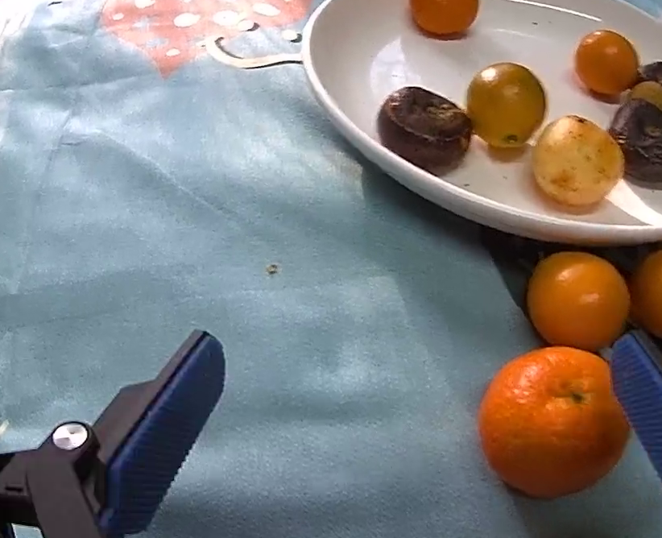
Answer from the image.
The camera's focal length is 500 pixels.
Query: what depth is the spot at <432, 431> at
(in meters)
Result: 0.150
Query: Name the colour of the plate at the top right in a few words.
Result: White
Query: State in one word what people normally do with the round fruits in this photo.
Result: Eating
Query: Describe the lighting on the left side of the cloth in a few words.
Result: Bright, with a soft sheen
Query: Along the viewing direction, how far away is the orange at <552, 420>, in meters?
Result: 0.115
